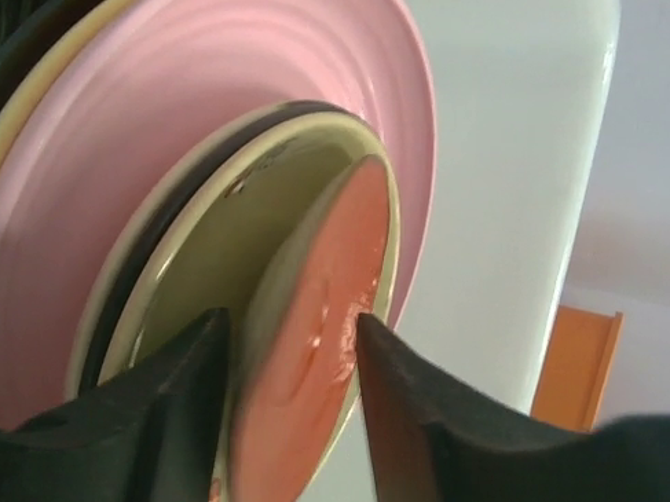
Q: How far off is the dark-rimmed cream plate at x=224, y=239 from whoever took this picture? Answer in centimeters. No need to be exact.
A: 13 cm.
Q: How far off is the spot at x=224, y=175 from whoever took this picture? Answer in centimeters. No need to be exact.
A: 11 cm.
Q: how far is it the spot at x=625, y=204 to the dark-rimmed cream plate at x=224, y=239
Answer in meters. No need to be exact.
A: 0.58 m.
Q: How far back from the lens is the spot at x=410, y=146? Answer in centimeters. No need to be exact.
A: 23 cm.
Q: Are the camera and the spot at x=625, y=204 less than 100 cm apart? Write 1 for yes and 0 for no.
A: 1
